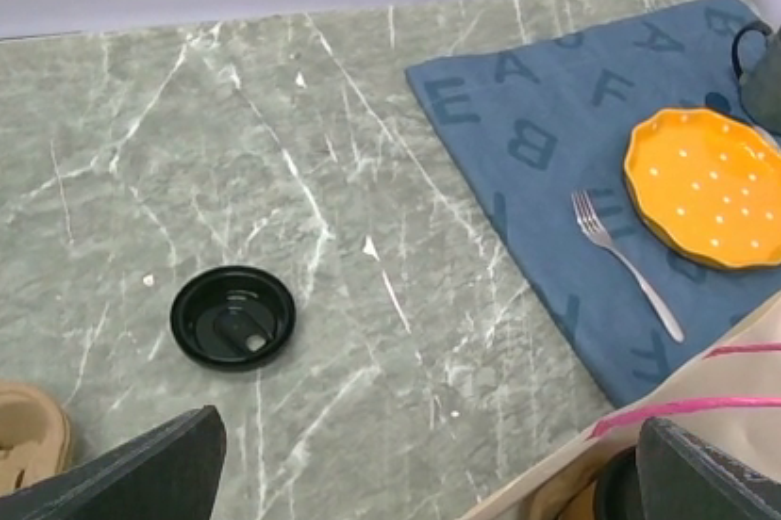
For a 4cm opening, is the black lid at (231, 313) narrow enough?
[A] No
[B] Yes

A

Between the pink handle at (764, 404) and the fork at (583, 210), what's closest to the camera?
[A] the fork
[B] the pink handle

B

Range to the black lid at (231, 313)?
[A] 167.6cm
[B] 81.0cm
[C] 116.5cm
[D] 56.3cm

D

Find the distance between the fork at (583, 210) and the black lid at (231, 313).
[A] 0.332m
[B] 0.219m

A

